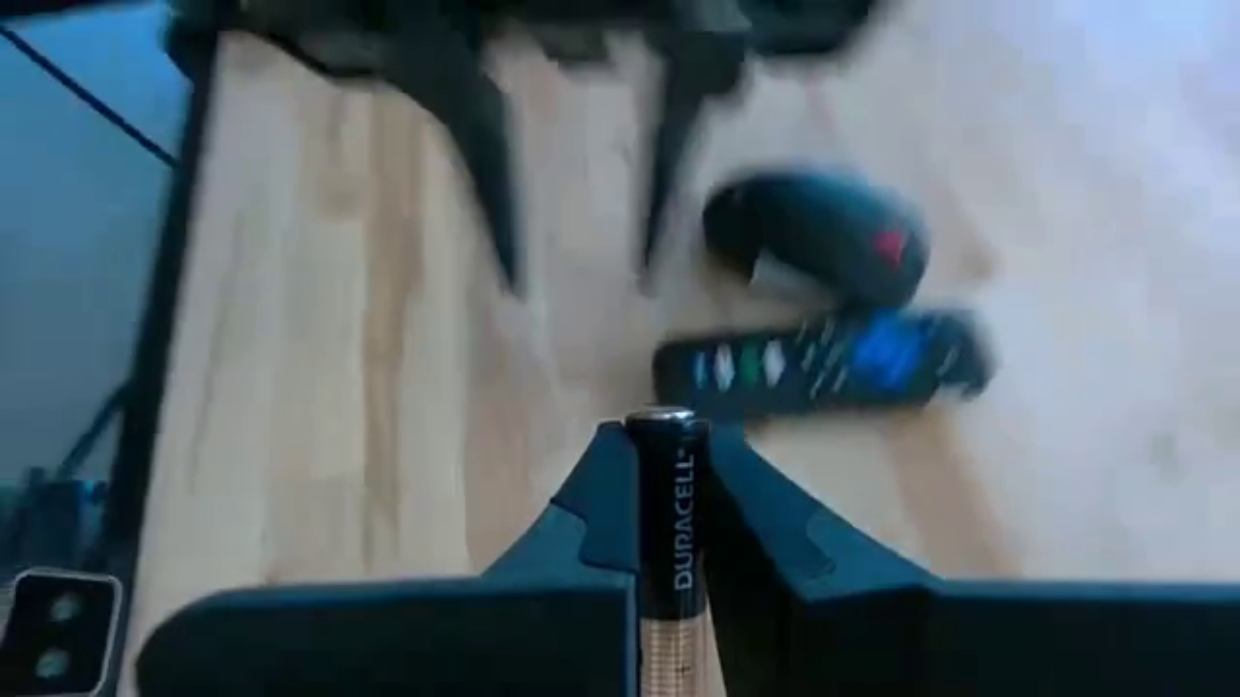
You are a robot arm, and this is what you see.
Check this for me: is the black remote narrower than 2 centimeters? Write 1 for yes and 0 for no.
0

camera-relative depth of the black remote versus the black-and-copper Duracell cylinder battery: farther or closer?
farther

Left or right: which way does the black remote travel to reach the black-and-copper Duracell cylinder battery in this shot?
left

